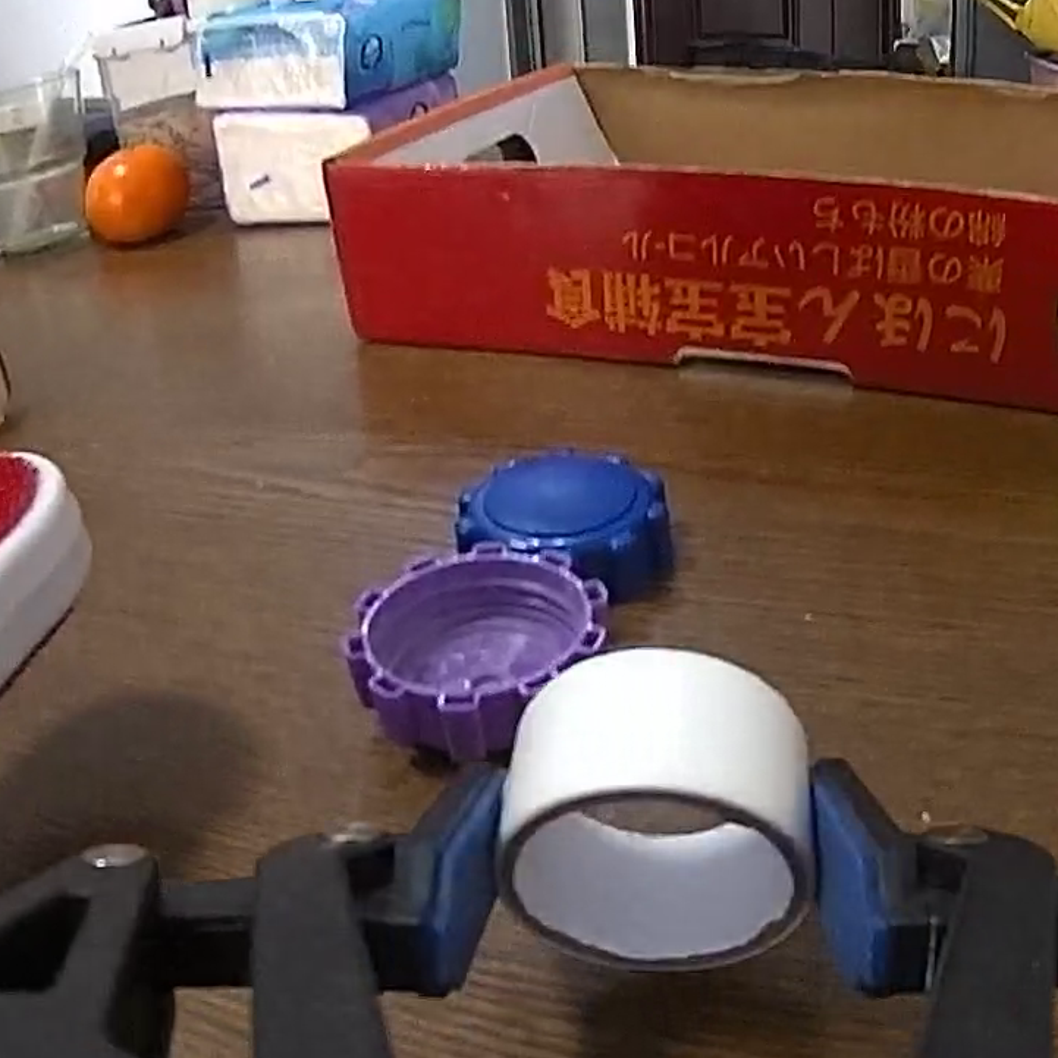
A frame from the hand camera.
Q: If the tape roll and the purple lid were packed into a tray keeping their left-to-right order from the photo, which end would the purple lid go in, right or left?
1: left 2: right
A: 1
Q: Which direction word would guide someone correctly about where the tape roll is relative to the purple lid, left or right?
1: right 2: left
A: 1
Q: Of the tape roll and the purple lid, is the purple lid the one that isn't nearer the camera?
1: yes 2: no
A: 1
